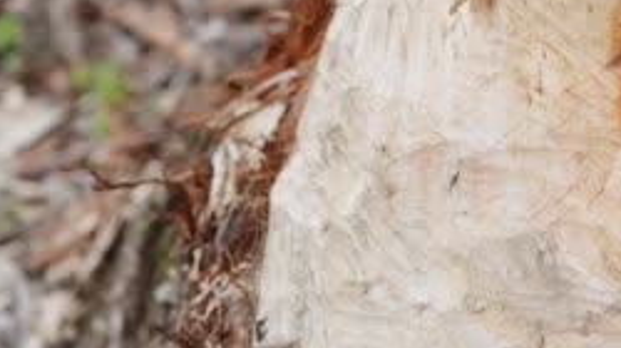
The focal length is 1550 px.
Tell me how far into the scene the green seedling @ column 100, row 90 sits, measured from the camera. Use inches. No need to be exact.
32 in
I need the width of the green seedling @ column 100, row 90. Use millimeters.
26 mm
